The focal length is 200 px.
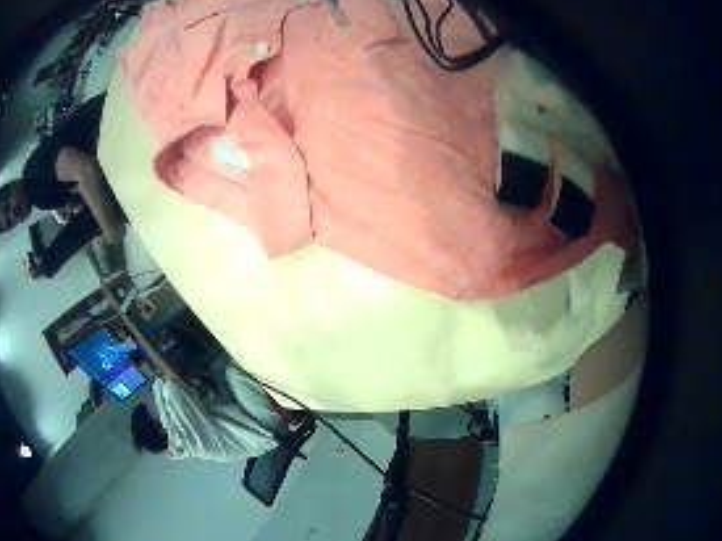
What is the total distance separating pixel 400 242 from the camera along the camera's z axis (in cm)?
14.1

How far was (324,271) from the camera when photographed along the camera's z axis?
0.548 ft

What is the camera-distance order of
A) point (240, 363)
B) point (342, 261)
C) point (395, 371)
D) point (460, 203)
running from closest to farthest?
point (460, 203), point (342, 261), point (395, 371), point (240, 363)

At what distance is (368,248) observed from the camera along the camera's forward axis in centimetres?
14.5

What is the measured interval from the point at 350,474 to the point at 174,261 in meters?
1.751

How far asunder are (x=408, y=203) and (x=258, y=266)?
0.485 ft

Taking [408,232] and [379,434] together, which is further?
[379,434]

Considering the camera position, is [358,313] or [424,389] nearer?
[358,313]

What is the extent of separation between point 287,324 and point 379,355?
0.356 ft

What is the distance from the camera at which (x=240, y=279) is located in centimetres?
19.6

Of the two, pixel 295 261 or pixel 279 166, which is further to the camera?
pixel 295 261

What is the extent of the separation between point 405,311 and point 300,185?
0.126 m

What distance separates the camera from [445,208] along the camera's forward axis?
0.124 metres

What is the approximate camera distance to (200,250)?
0.192 meters

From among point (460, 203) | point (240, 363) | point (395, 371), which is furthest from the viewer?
point (240, 363)

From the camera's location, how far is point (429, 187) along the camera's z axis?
12.2 cm

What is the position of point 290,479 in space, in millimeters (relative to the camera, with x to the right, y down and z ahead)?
(-452, 1801, 1030)

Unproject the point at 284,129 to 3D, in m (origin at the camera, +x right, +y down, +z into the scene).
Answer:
(-0.043, -0.098, 0.113)

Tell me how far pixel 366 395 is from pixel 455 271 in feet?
0.637

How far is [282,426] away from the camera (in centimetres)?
84.4

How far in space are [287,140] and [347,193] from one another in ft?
0.179

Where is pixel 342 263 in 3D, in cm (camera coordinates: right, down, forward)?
(-1.4, -0.6, 16.0)

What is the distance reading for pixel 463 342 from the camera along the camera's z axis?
0.538 feet
